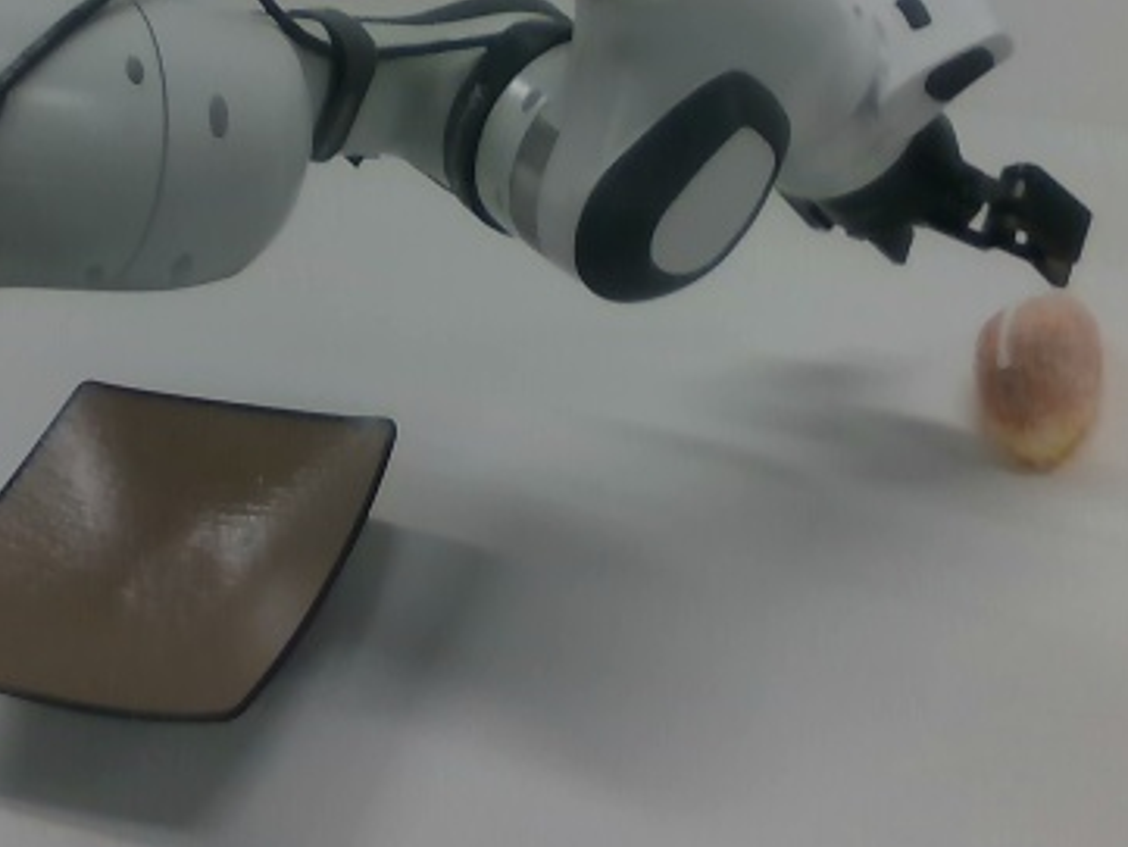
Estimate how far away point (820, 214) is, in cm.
100.5
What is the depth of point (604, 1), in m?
0.77
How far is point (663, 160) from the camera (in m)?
0.77
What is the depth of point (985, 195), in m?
0.91
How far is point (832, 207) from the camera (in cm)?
90.9
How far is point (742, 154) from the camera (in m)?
0.79
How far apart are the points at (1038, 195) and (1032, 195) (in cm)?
0.5
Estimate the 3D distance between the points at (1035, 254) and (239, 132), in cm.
47.4
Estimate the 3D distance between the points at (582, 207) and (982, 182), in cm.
24.6
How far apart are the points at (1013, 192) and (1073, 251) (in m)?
0.05
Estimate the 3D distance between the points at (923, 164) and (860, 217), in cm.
4.1
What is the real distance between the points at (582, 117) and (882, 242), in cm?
30.6
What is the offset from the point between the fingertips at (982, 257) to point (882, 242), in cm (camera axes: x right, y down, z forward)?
-5.0, -0.8, 1.1
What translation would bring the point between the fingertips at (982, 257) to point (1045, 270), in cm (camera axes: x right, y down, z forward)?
1.5, 0.3, -5.3
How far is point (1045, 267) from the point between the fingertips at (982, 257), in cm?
5.7
